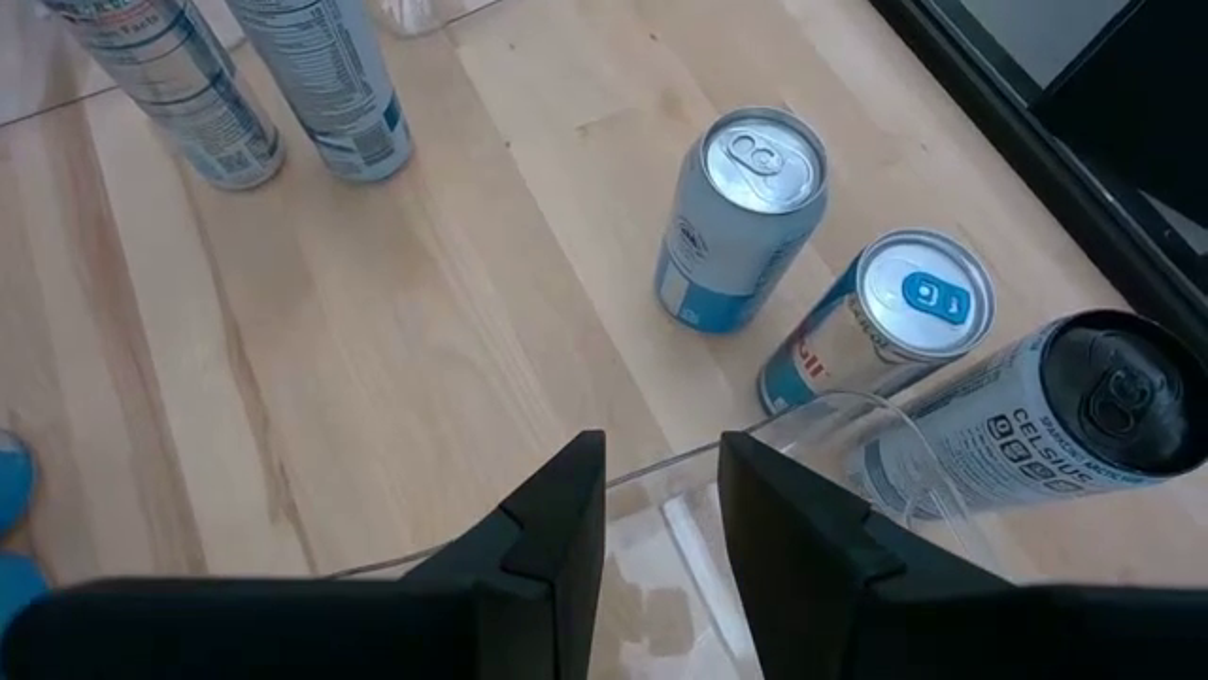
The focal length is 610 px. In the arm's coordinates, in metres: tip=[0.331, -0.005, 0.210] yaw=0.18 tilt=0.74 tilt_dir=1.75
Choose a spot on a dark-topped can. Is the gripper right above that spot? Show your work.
Dark-topped can: at (1067, 422)
Spot straight below the gripper: (628, 542)
Offset right in the image ≈ 0.130 m
Offset up in the image ≈ 0.024 m
Image right, in the arm's axes = (cos(yaw), sin(yaw)) = (cos(0.18), sin(0.18)) = (0.984, 0.179)
Image up, in the arm's axes = (-sin(yaw), cos(yaw)) = (-0.179, 0.984)
Move = offset right · image right + offset up · image up = 0.130 · (0.984, 0.179) + 0.024 · (-0.179, 0.984) = (0.124, 0.047) m
New position = tip + move = (0.331, -0.005) + (0.124, 0.047) = (0.455, 0.042) m
Length of the move = √(0.124² + 0.047²) = 0.133 m
Lined up (within 0.02 m)? 0.133 ≥ 0.02, so no
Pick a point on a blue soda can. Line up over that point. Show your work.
Blue soda can: at (899, 320)
Spot straight below the gripper: (628, 542)
Offset right in the image ≈ 0.094 m
Offset up in the image ≈ 0.066 m
Image right, in the arm's axes = (cos(yaw), sin(yaw)) = (cos(0.18), sin(0.18)) = (0.984, 0.179)
Image up, in the arm's axes = (-sin(yaw), cos(yaw)) = (-0.179, 0.984)
Move = offset right · image right + offset up · image up = 0.094 · (0.984, 0.179) + 0.066 · (-0.179, 0.984) = (0.081, 0.082) m
New position = tip + move = (0.331, -0.005) + (0.081, 0.082) = (0.412, 0.077) m
Length of the move = √(0.081² + 0.082²) = 0.115 m
Already lined up (within 0.02 m)? 0.115 ≥ 0.02, so no
